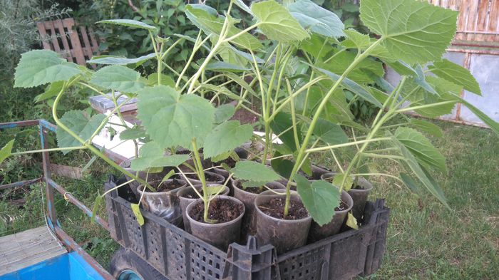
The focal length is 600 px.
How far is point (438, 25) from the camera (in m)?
0.915
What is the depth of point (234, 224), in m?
1.069
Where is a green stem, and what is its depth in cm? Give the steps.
Pixel: (318, 115)
Opposite edges: (284, 214), (382, 38)
Apparent span = sqrt((382 - 284)**2 + (214 - 38)**2) = 201 px
True span ~ 34.5 cm
Distance = focal length * true span / apparent span = 600 * 34.5 / 201 = 103.0 cm
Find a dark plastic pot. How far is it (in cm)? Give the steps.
Pixel: (280, 226)
Opposite edges: (254, 201), (301, 246)
Apparent span = sqrt((301 - 254)**2 + (246 - 201)**2) = 65 px
True span ~ 11.2 cm
Distance = focal length * true span / apparent span = 600 * 11.2 / 65 = 103.4 cm
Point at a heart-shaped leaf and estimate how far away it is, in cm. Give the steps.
Pixel: (43, 69)
Opposite edges: (16, 71), (78, 65)
Apparent span = sqrt((78 - 16)**2 + (71 - 65)**2) = 62 px
True span ~ 10.7 cm
Distance = focal length * true span / apparent span = 600 * 10.7 / 62 = 103.5 cm
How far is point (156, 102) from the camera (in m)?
0.909
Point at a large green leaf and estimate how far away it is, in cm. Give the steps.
Pixel: (174, 116)
Opposite edges: (137, 104), (211, 128)
Apparent span = sqrt((211 - 137)**2 + (128 - 104)**2) = 78 px
True span ~ 11.6 cm
Distance = focal length * true span / apparent span = 600 * 11.6 / 78 = 89.2 cm
